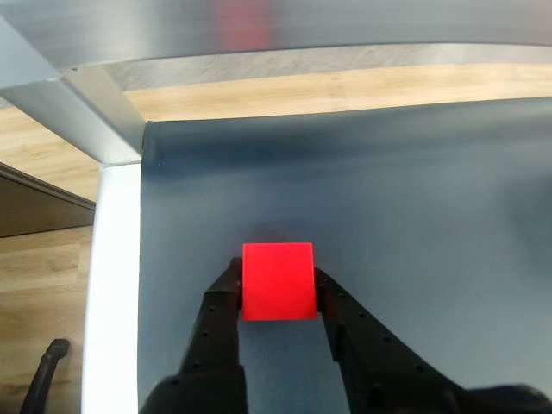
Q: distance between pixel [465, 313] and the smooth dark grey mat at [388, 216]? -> About 7.1cm.
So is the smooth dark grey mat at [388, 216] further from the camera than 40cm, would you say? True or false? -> False.
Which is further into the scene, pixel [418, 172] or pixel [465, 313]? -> Pixel [418, 172].
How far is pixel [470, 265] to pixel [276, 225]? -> About 12.2cm.
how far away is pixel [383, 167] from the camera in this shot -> About 20.6cm.
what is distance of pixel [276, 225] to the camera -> About 19.3cm.
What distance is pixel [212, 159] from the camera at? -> About 20.7cm.
